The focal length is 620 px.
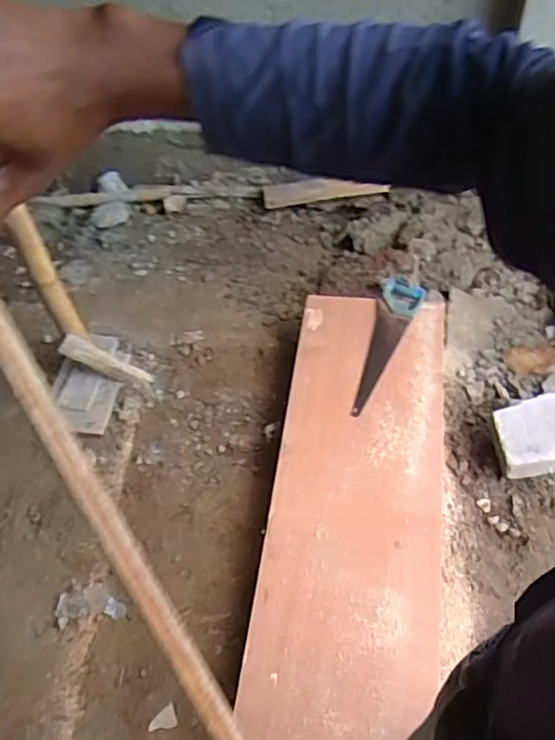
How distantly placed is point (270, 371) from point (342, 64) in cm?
153.3

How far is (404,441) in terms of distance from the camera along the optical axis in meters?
1.56

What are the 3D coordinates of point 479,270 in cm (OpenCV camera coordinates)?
(67.2, -32.0, 207.0)

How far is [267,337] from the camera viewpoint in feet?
6.66

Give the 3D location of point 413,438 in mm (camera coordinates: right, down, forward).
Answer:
(356, 182, 1578)

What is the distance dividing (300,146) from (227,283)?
1885 mm

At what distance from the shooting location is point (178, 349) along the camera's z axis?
6.547 feet

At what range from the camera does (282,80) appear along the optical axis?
0.38 m

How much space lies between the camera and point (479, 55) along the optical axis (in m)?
0.37

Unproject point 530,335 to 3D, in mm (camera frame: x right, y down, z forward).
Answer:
(781, -102, 1881)

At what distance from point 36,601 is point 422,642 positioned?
932 mm

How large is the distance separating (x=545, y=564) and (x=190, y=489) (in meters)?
0.93

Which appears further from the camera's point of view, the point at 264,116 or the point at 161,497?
the point at 161,497

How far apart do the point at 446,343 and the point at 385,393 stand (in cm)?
33.8

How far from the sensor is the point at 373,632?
4.070 feet

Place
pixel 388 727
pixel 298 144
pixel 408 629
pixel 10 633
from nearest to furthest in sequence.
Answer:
pixel 298 144, pixel 388 727, pixel 408 629, pixel 10 633

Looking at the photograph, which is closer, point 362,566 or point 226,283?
point 362,566

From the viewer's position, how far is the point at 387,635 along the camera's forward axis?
4.044ft

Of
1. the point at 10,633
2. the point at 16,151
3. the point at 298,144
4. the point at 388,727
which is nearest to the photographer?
the point at 16,151

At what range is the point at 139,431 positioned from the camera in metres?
1.77

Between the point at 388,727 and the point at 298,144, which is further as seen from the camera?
the point at 388,727

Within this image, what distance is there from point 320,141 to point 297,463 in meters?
1.19

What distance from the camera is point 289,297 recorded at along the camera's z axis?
2.19m
